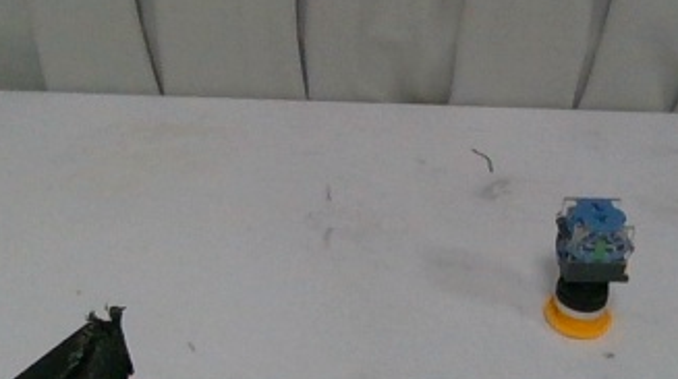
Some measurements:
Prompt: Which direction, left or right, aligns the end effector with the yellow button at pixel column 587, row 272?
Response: Right

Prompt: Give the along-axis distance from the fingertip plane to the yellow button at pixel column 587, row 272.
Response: 10.8 in

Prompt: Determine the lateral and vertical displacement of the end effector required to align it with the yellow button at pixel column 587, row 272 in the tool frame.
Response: Right by 4.1 in and down by 8.2 in

